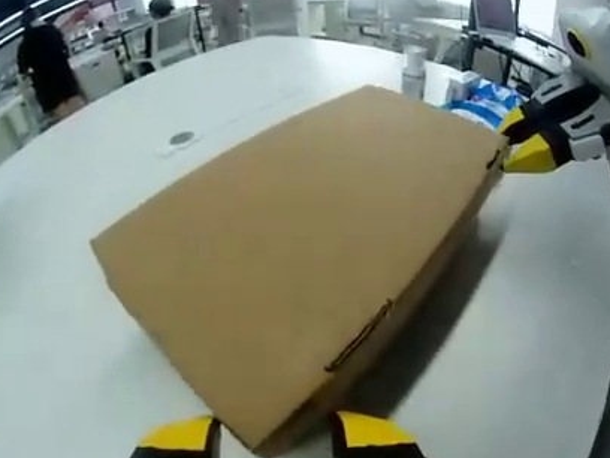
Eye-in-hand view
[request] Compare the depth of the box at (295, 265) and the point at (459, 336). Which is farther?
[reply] The point at (459, 336).
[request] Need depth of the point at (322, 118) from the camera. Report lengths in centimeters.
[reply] Approximately 24.6 cm.
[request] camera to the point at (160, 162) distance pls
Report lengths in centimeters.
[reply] Approximately 39.7 cm.
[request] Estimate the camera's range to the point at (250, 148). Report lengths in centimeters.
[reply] Approximately 21.0 cm.
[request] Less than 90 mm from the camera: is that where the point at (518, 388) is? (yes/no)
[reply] No.
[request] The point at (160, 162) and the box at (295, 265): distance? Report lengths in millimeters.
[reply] Approximately 339 mm.
